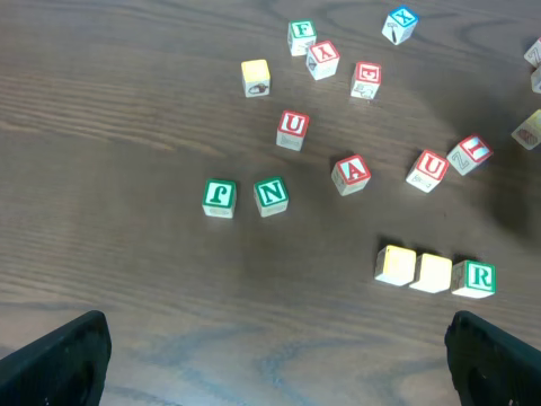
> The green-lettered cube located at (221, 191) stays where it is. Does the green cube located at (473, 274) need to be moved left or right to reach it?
Left
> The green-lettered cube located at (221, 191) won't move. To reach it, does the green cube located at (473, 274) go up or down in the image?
Up
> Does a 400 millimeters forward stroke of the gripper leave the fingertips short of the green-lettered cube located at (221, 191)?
No
